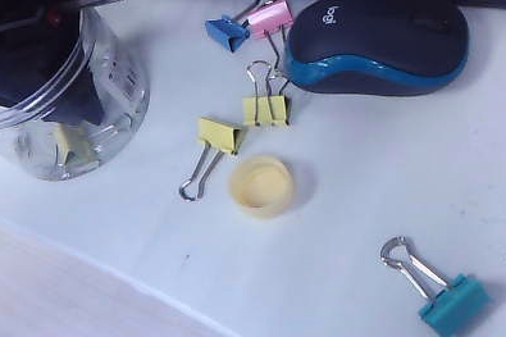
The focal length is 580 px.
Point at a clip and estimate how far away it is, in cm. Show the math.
Location: (460, 300)
Opposite edges: (390, 240), (470, 319)
Size in the image = √((470 - 390)² + (319 - 240)²) = 112 px
Real size ≈ 5.0 cm
Distance from the camera = focal length · real size / size in the image = 580 · 5.0 / 112 = 25.9 cm
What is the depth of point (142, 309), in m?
0.365
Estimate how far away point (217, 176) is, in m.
0.323
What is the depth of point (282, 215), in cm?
29.8
